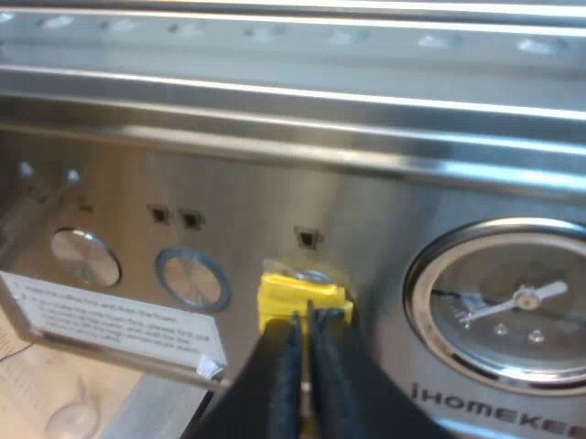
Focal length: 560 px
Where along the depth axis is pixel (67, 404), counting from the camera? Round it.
44 cm

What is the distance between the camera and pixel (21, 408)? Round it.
44 cm

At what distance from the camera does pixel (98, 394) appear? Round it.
45 cm

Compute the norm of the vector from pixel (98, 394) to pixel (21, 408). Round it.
6 cm

